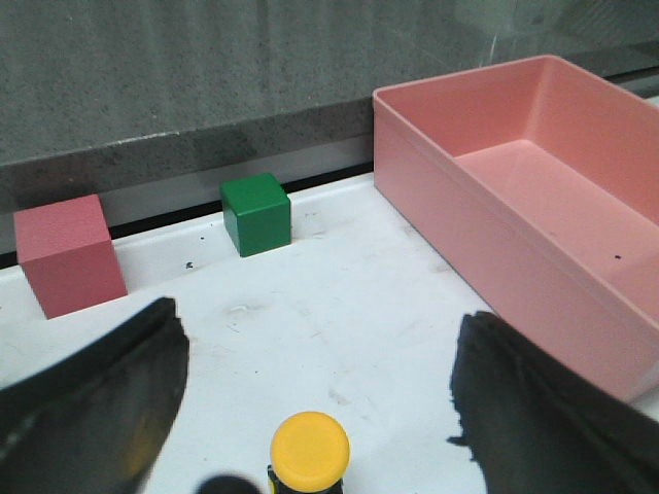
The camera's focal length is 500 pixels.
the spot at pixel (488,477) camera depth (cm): 9.2
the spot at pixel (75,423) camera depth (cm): 7.1
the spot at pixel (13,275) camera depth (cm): 41.3
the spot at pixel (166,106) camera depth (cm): 45.0
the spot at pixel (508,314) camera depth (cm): 38.3
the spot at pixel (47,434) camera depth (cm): 6.6
